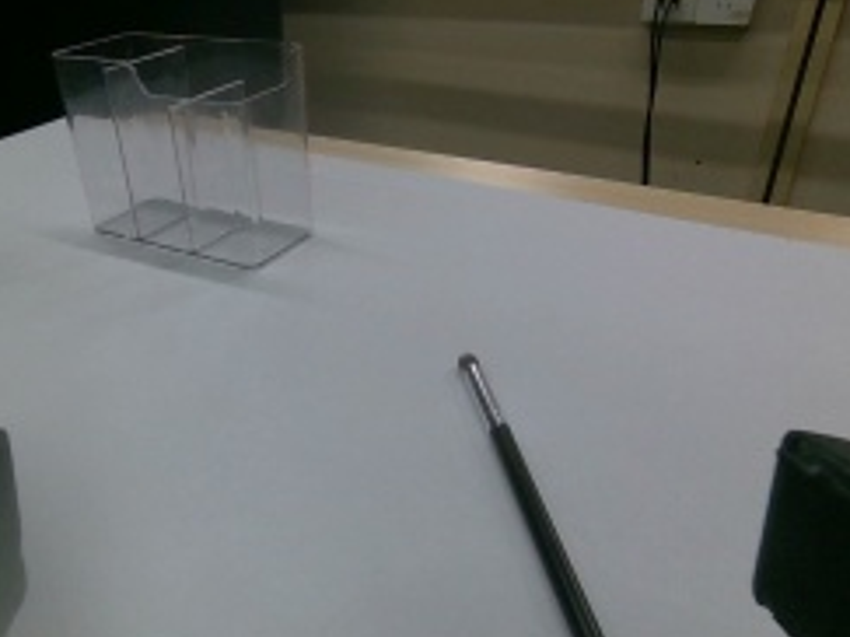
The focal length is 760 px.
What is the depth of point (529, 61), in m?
1.448
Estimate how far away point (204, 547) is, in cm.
23.7
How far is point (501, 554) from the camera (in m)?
0.226
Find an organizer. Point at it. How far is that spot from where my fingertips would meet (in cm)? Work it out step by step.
Where the fingertips would meet: at (376, 449), depth ≈ 11.2 cm
Organizer: at (187, 117), depth ≈ 36.6 cm
Ahead = object depth − fingertip depth = 36.6 − 11.2 = 25.4 cm
Right of the fingertips ≈ -7.1 cm
Down from the fingertips ≈ -14.5 cm
Distance = √(ahead² + right² + down²) = √(25.4² + (-7.1)² + (-14.5)²) = 30.1 cm
